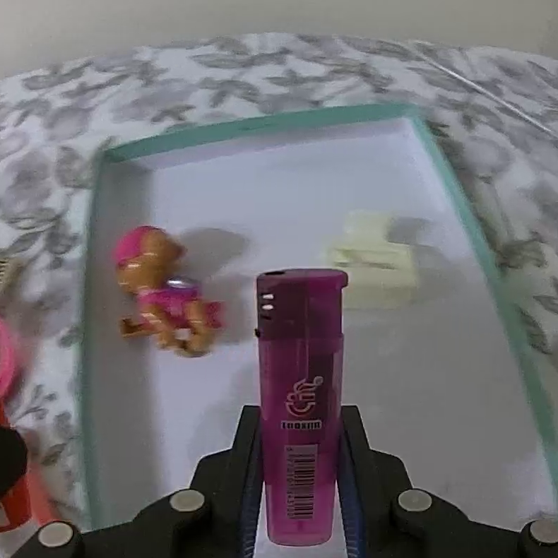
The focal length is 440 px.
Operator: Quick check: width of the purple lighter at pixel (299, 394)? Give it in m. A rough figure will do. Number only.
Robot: 0.02
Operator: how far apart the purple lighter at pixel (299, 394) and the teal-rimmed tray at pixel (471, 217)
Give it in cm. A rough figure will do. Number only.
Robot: 19
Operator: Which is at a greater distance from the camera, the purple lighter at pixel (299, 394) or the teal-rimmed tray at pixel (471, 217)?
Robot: teal-rimmed tray
